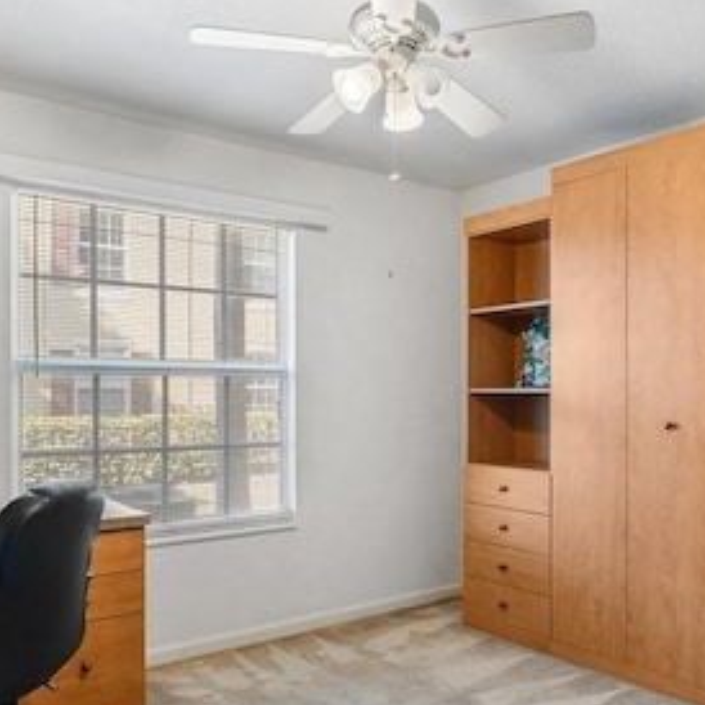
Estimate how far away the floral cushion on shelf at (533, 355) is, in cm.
406.4
